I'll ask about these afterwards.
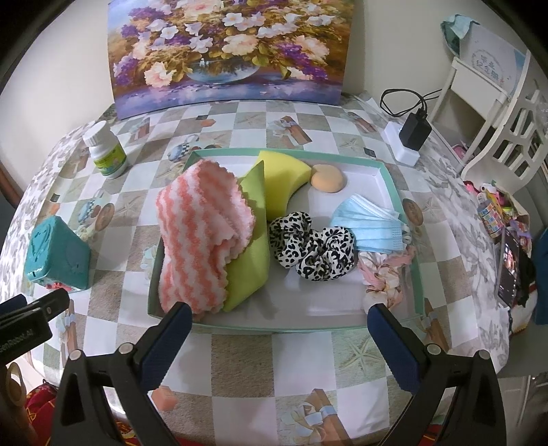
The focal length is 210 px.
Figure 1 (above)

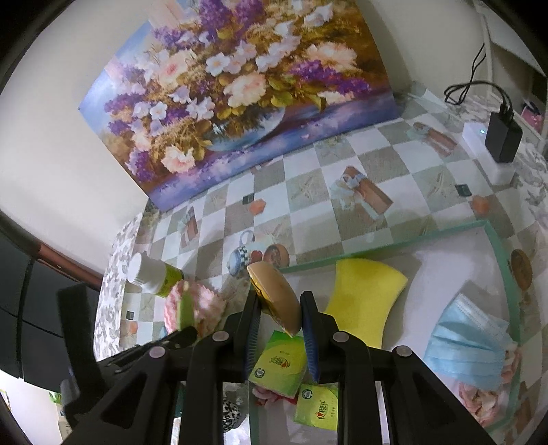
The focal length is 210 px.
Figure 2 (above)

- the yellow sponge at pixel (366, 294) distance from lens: 18 centimetres
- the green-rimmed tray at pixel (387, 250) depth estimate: 20 centimetres
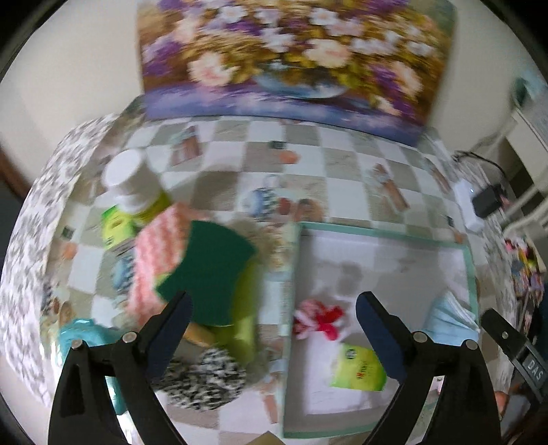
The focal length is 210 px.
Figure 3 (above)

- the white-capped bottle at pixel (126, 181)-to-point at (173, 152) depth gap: 15 centimetres
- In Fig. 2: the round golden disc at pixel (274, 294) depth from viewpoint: 10 centimetres
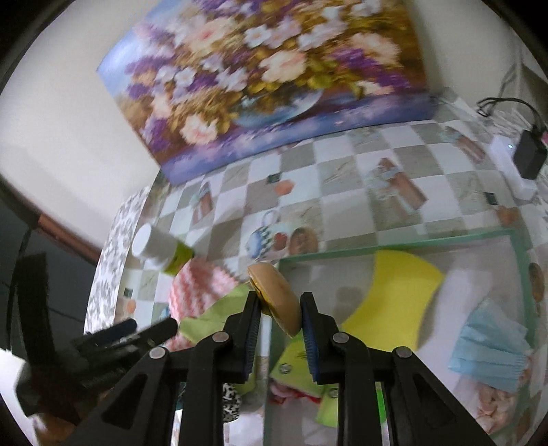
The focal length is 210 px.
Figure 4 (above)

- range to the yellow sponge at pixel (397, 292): 16 centimetres
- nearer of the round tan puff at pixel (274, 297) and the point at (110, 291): the round tan puff at pixel (274, 297)
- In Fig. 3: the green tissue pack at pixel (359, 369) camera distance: 17 centimetres
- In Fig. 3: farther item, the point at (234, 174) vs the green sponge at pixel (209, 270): the point at (234, 174)
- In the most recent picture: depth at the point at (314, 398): 15 centimetres
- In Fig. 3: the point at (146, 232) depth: 21 centimetres
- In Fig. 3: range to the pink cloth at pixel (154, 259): 20 centimetres
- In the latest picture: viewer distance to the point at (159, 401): 4 centimetres
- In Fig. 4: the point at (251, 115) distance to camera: 33 centimetres
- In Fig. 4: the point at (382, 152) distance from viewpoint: 27 centimetres
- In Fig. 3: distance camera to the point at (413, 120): 32 centimetres
